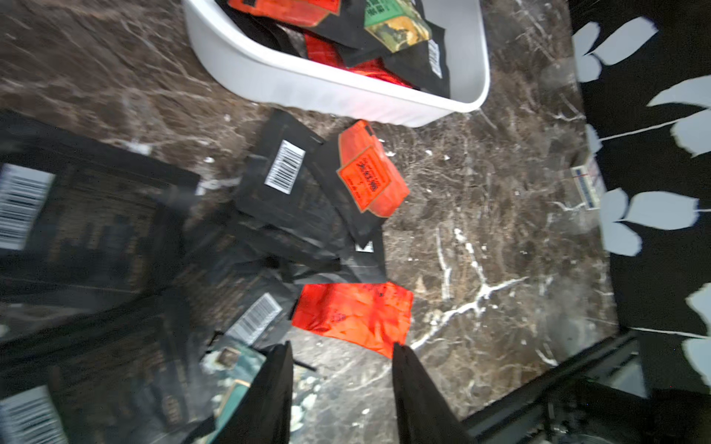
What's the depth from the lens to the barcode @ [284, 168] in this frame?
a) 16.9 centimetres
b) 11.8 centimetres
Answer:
a
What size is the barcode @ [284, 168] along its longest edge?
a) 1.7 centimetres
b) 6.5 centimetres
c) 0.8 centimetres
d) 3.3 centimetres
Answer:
d
